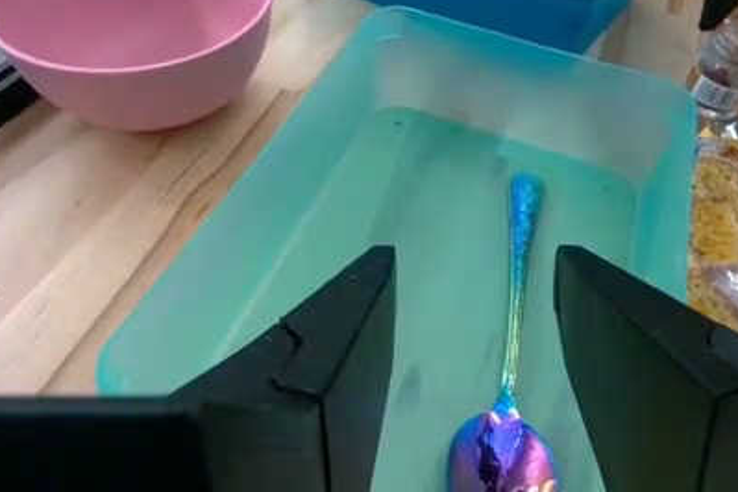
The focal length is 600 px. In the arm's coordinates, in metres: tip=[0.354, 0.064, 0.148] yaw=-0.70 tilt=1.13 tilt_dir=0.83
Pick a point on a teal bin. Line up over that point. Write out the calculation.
Teal bin: at (293, 252)
Where the gripper would land: below the image
Error right in the image ≈ -0.064 m
Error up in the image ≈ 0.120 m
Image right, in the arm's axes = (cos(yaw), sin(yaw)) = (cos(-0.70), sin(-0.70)) = (0.765, -0.644)
Image up, in the arm's axes = (-sin(yaw), cos(yaw)) = (0.644, 0.765)
Move = error right * image right + error up * image up = -0.064 * (0.765, -0.644) + 0.120 * (0.644, 0.765) = (0.028, 0.133) m
Target = tip + move = (0.354, 0.064) + (0.028, 0.133) = (0.382, 0.197) m
Length of the move = sqrt(0.028^2 + 0.133^2) = 0.136 m
Lined up already (within 0.02 m)? 0.136 >= 0.02, so no
